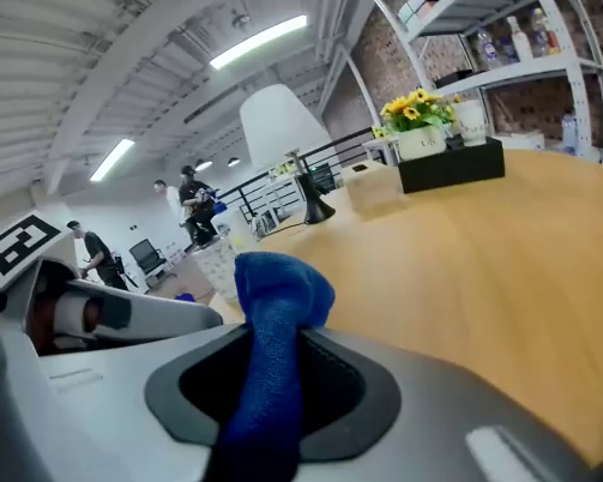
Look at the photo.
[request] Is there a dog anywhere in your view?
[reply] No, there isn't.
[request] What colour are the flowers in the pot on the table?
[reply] Yellow
[request] As seen in the photo, which lies farther from the camera: pixel [223, 187] or pixel [360, 91]?
[reply] pixel [223, 187]
[request] When you look at this picture and think about how far things are from the camera, which would you say is nearer, the blue cloth at [275, 289] or pixel [261, 403]?
[reply] pixel [261, 403]
[request] Which is nearer to the camera, would you say: pixel [126, 192] or pixel [263, 71]?
[reply] pixel [263, 71]
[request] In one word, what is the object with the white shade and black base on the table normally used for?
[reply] Lighting
